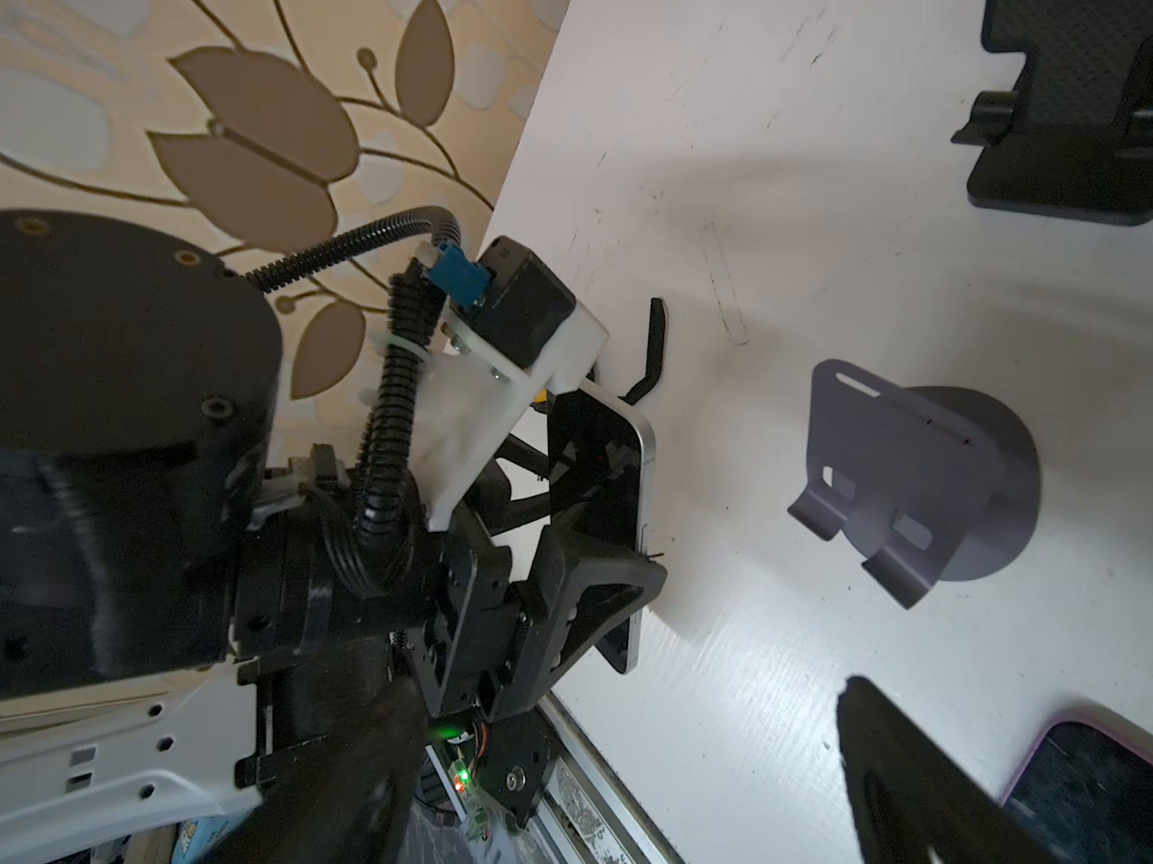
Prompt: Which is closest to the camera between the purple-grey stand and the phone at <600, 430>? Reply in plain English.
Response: Should be the purple-grey stand.

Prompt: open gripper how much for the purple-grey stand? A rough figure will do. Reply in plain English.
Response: roughly 0.10 m

